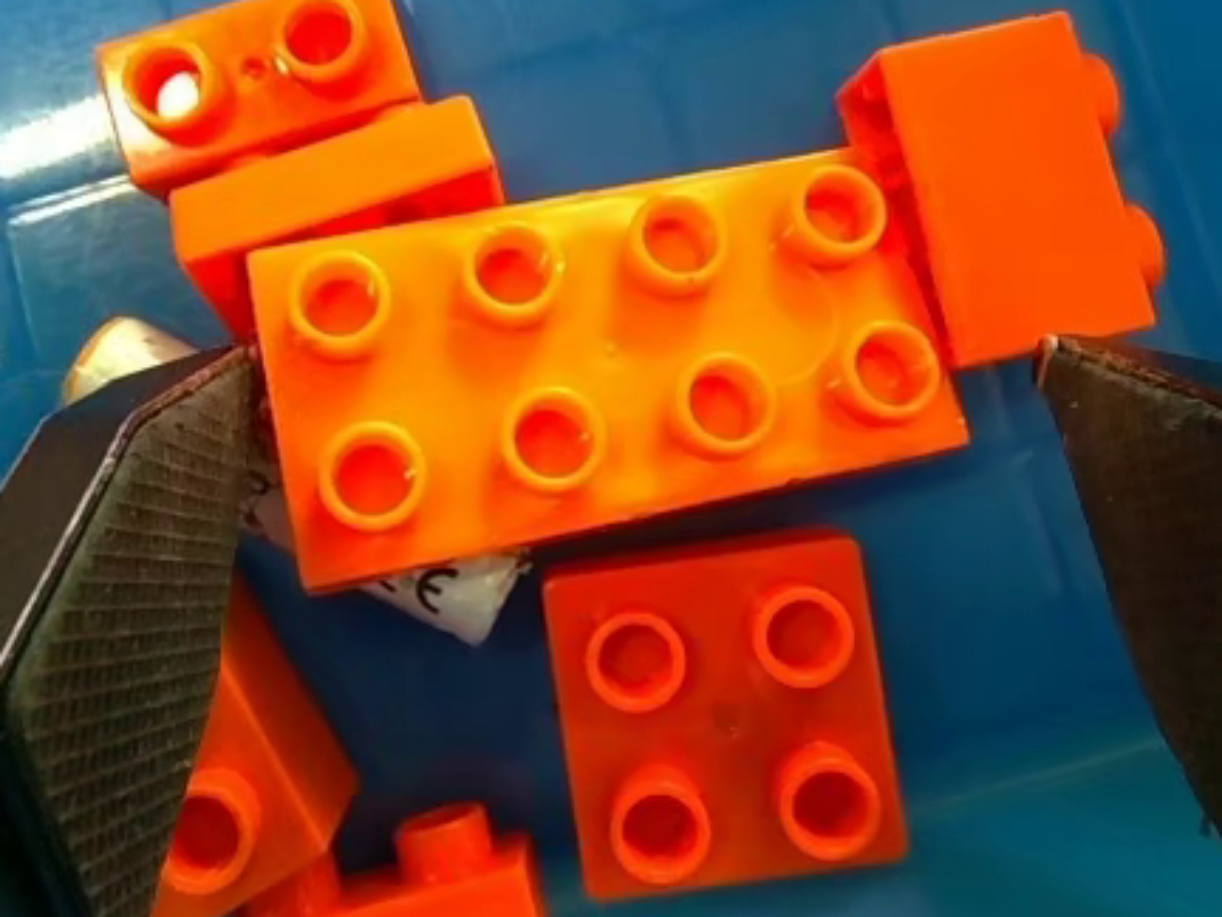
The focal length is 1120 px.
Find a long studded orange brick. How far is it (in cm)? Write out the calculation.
Location: (496, 380)
Opposite edges: (277, 424), (914, 280)
Span in the image = √((914 - 277)² + (424 - 280)²) = 653 px
Real span ≈ 6.0 cm
Distance from the camera = focal length × real span / span in the image = 1120 × 6.0 / 653 = 10.3 cm
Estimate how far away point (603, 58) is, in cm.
12.8
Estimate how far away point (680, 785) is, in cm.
9.9
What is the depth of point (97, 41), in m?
0.130
